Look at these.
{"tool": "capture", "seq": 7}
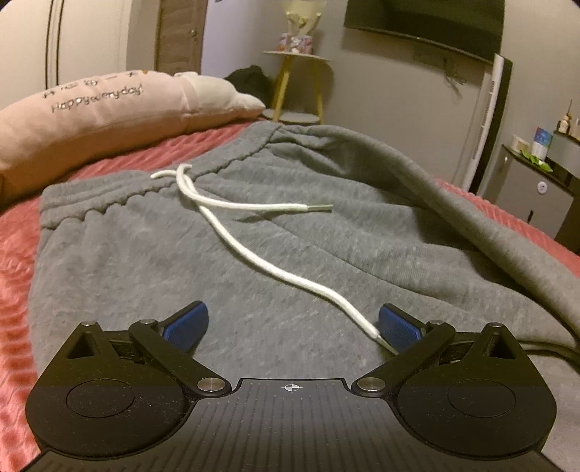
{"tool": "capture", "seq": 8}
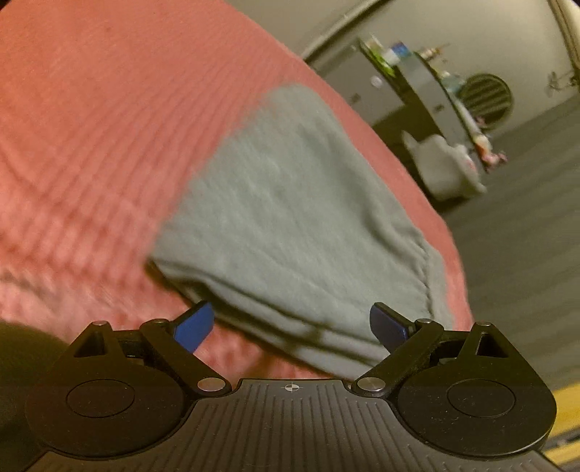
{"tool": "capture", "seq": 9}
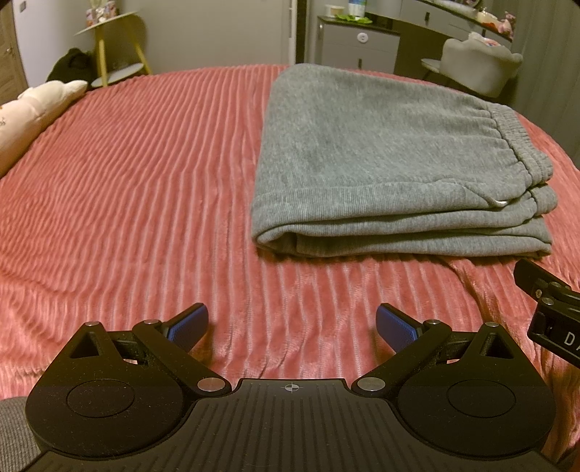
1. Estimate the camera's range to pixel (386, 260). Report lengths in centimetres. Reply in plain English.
Pixel (386, 260) sits about 20.5cm away.
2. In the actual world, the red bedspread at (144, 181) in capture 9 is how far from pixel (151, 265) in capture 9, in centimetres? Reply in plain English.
It's about 10.8cm.
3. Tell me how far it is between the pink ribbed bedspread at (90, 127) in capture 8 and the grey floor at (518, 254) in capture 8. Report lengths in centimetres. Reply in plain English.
approx 160.2cm
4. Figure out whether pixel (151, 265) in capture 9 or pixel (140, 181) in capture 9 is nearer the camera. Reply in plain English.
Pixel (151, 265) in capture 9 is closer to the camera.
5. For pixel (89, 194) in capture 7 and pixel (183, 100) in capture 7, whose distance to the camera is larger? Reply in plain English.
I'd go with pixel (183, 100) in capture 7.
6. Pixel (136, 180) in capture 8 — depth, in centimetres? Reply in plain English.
About 15.3cm.
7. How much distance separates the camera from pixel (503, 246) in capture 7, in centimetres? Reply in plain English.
About 17.4cm from the camera.
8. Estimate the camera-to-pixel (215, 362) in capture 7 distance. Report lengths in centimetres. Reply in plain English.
Pixel (215, 362) in capture 7 sits about 11.7cm away.
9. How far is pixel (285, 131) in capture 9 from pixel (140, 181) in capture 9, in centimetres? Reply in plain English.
Roughly 15.6cm in a straight line.
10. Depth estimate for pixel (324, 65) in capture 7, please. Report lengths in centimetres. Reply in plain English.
That's 158.6cm.
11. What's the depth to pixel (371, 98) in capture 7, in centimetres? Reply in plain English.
I'd say 154.8cm.
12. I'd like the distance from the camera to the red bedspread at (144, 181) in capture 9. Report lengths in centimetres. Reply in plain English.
I'd estimate 24.3cm.
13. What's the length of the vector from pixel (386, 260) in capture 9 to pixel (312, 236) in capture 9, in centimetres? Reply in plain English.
6.3cm or so.
